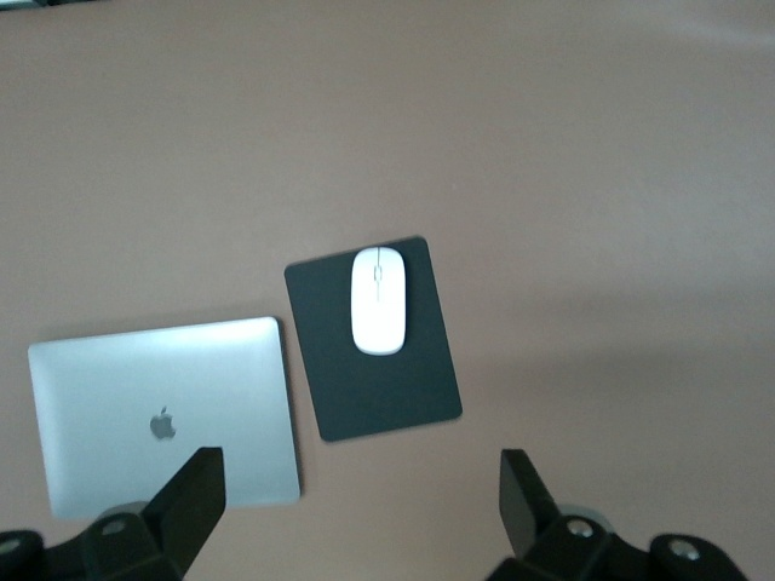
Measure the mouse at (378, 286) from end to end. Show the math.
True size: about 11.7 cm
Endpoints: (378, 247), (378, 355)
Size in the image = 355 - 247 = 108 px
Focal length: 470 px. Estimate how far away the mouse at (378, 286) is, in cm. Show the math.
Distance = focal length * true size / size in the image = 470 * 11.7 / 108 = 50.9 cm
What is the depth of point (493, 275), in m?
0.51
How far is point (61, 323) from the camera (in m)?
0.55
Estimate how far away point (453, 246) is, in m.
0.52
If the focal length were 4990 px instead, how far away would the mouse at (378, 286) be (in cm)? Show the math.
Distance = focal length * true size / size in the image = 4990 * 11.7 / 108 = 540.6 cm
